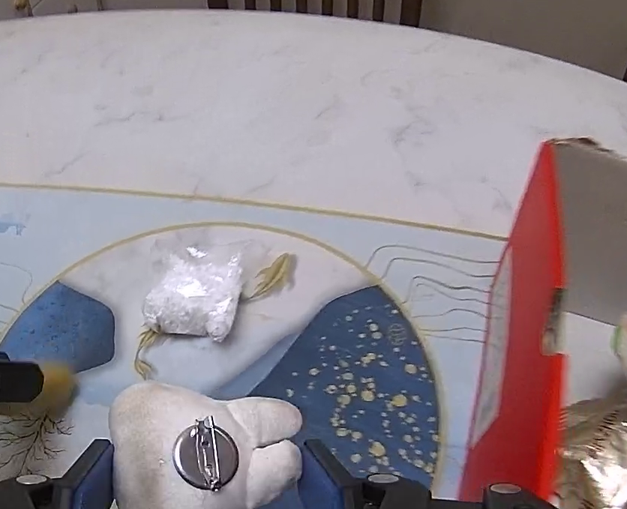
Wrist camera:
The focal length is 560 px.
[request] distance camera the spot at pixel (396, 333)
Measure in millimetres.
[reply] 302 millimetres or so.
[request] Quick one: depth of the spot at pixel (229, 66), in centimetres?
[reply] It's about 48.7 centimetres away.
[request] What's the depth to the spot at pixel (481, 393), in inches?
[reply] The spot at pixel (481, 393) sits about 10.5 inches away.
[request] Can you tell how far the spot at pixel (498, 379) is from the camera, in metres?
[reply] I'd say 0.238 metres.
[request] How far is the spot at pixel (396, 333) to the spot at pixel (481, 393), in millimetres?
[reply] About 59 millimetres apart.
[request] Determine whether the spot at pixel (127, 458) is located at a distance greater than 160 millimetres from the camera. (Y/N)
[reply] N
